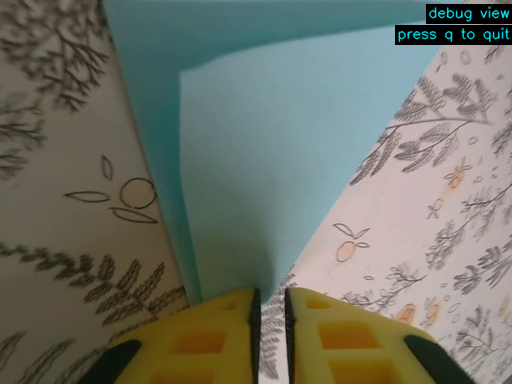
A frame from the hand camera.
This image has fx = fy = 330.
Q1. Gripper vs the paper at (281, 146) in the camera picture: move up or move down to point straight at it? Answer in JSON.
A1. {"value": "up"}

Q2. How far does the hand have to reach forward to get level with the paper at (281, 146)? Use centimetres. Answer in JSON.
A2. {"value_cm": 1.2}

